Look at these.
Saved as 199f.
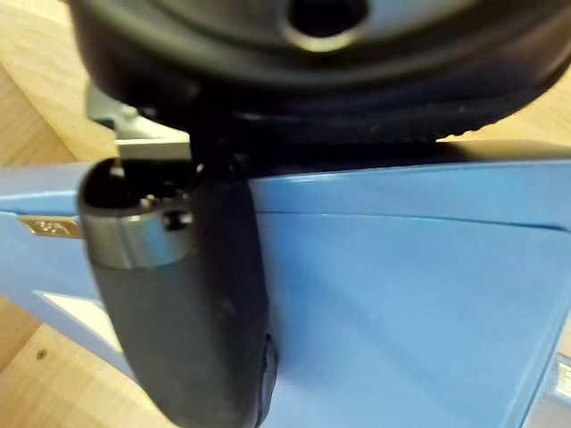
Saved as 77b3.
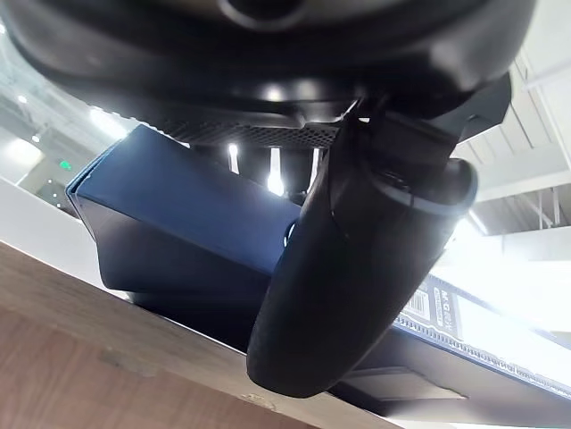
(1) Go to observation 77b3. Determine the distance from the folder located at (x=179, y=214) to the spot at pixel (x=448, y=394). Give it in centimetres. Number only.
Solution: 14.4
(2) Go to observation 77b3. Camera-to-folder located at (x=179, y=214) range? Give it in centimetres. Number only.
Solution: 8.2
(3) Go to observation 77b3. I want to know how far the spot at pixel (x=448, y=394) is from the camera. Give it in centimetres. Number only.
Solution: 12.7
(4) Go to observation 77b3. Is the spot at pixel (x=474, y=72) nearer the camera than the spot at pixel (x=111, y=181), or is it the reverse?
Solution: spot at pixel (x=474, y=72)
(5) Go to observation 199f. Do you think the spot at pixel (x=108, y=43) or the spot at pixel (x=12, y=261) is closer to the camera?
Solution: spot at pixel (x=108, y=43)
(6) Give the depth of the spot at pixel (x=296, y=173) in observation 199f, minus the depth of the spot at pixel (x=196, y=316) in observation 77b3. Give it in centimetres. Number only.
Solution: -3.9
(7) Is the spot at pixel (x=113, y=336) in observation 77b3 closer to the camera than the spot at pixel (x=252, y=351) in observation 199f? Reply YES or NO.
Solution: NO
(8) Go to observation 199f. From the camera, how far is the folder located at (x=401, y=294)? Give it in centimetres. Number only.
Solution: 7.6
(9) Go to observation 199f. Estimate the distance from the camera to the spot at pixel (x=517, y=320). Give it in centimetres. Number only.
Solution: 7.4
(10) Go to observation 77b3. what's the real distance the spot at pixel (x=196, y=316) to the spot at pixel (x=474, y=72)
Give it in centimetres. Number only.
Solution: 10.9
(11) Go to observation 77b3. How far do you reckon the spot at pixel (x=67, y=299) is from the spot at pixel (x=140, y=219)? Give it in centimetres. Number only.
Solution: 4.3
